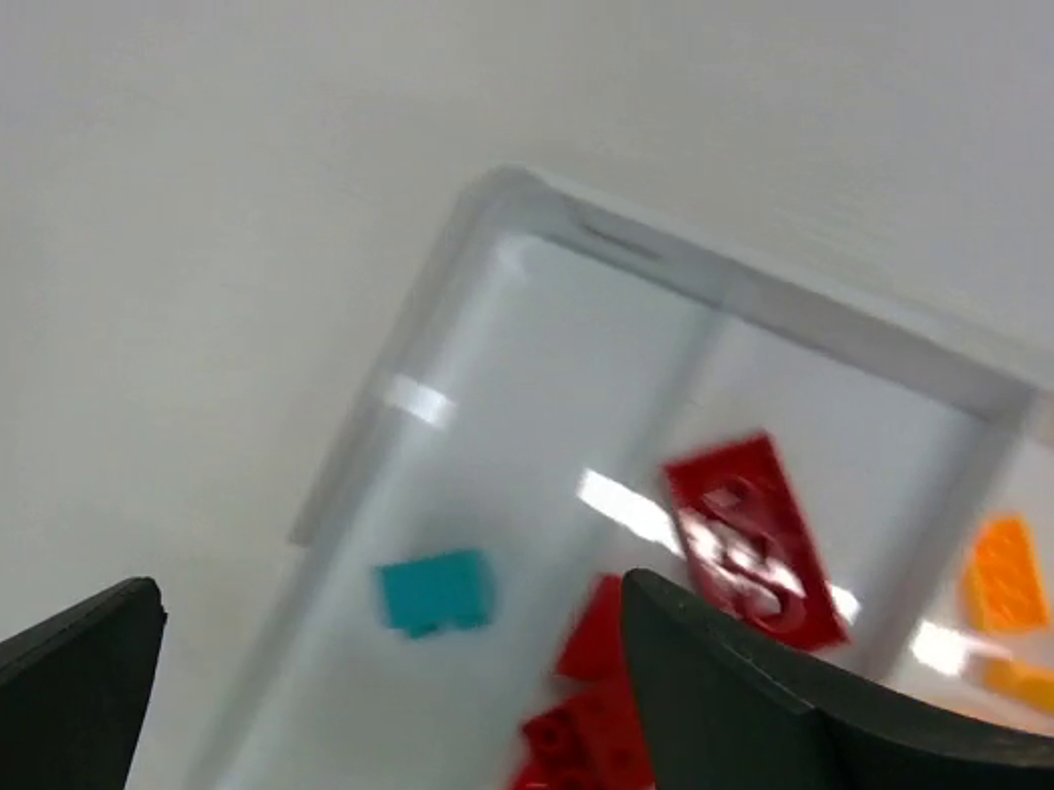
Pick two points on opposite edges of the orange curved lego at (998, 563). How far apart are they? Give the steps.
Actual size: about 3.0 cm
Endpoints: (991, 523), (1012, 632)
Size in pixels = sqrt((1012 - 991)^2 + (632 - 523)^2) = 111 px
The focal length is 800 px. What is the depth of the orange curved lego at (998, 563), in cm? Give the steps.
Distance = focal length * actual size / size in pixels = 800 * 3.0 / 111 = 21.6 cm
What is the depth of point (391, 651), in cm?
26.9
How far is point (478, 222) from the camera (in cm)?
28.1
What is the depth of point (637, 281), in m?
0.258
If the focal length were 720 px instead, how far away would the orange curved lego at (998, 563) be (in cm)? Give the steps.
Distance = focal length * actual size / size in pixels = 720 * 3.0 / 111 = 19.5 cm
